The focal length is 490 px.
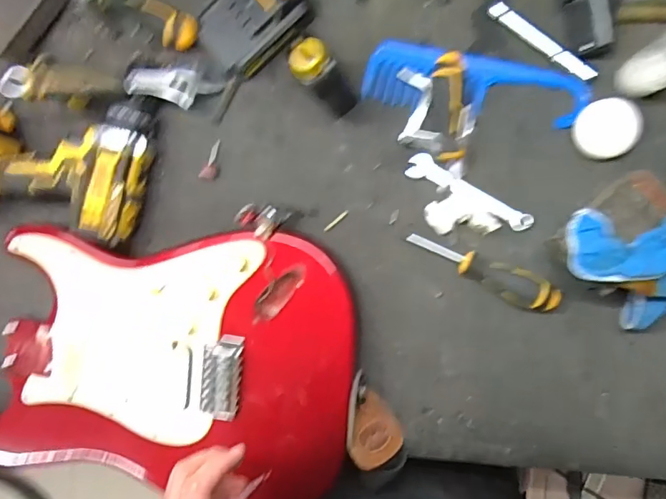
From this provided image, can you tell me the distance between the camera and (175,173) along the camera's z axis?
1.826ft

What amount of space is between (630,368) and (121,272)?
0.53 m

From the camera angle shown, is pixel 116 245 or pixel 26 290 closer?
pixel 116 245

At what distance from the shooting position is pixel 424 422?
529 millimetres

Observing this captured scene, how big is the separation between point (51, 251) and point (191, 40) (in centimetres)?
26.8

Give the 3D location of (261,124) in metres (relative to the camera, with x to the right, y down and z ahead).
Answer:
(-0.076, -0.134, 0.534)

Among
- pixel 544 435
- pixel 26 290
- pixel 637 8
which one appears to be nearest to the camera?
pixel 637 8

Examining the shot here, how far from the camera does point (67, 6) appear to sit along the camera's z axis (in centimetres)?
57.1

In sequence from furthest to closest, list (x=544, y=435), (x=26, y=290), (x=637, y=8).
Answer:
(x=26, y=290)
(x=544, y=435)
(x=637, y=8)

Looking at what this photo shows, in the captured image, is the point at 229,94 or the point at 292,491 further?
the point at 292,491

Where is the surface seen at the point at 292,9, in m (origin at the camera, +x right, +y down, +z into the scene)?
(-0.039, -0.237, 0.489)

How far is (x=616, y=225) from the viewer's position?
42.8cm

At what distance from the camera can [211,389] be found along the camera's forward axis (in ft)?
1.71

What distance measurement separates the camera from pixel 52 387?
21.95 inches

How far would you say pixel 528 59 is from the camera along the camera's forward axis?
0.49m

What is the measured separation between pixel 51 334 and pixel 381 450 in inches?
15.01

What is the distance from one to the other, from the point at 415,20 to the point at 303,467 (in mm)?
562

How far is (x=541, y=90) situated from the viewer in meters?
0.48

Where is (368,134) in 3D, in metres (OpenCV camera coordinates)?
(0.037, -0.122, 0.517)

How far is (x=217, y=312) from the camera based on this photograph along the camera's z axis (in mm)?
512

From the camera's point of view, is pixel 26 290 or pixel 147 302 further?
pixel 26 290

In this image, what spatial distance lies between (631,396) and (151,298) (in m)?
0.51

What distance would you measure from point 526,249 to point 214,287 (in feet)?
1.05
